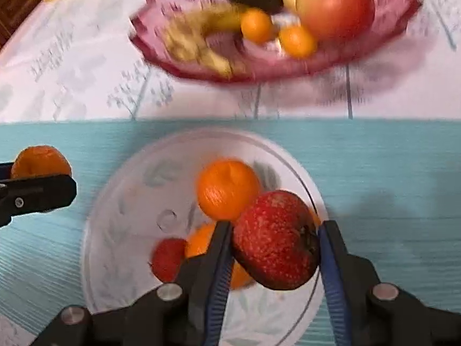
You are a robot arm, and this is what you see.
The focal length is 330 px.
<question>Would the red strawberry at 275,243 need a longer hook than the apple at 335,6 to pull it in to the camera?</question>
<answer>No</answer>
<question>Scanning sideways across the image, starting from which edge, left or right, would the apple turn up sooner?</question>
<answer>Right</answer>
